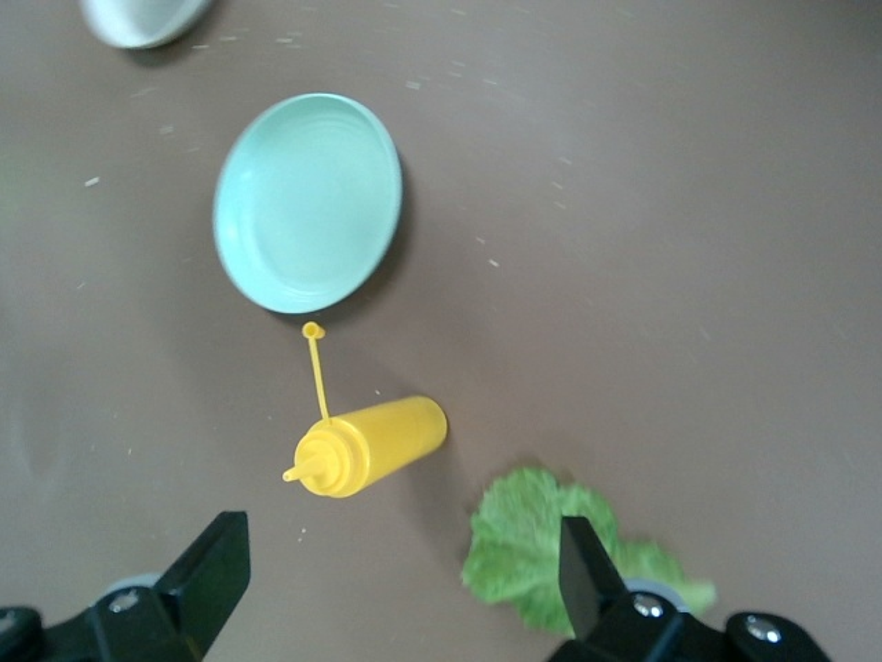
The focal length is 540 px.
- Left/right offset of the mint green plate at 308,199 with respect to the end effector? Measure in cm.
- That's 11.4 cm left.
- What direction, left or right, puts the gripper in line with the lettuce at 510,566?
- Right, judging by the image.
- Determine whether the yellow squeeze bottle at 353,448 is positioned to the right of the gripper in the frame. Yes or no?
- No
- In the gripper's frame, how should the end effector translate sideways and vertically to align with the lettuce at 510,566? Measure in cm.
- You'd move 6.2 cm right and 13.8 cm down.
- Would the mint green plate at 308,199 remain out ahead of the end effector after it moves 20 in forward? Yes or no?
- No
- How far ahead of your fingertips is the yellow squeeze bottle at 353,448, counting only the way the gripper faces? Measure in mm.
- Roughly 140 mm.
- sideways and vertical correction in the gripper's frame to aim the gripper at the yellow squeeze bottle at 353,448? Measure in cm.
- Move 4.0 cm left and 2.3 cm down.
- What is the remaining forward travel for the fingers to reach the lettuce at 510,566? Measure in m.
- Approximately 0.214 m.
